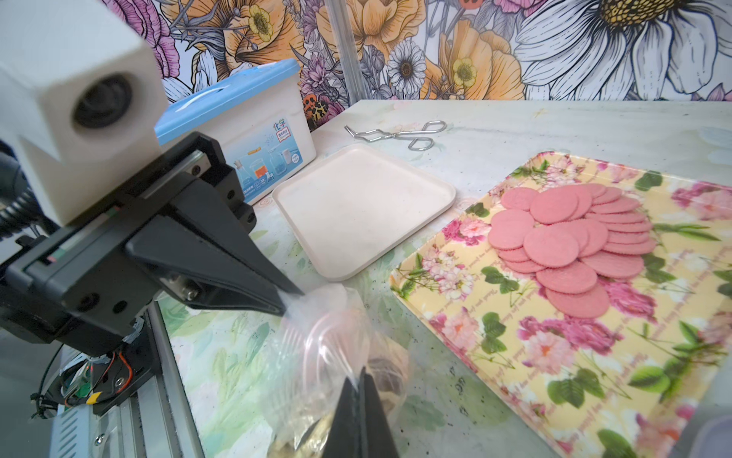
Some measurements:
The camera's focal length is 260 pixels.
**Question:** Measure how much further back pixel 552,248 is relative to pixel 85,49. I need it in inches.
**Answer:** Around 7.0 inches.

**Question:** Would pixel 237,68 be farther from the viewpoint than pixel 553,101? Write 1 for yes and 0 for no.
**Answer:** 1

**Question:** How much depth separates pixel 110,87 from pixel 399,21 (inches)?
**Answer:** Around 22.1 inches.

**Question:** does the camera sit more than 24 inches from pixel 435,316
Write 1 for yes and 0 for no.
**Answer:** 0

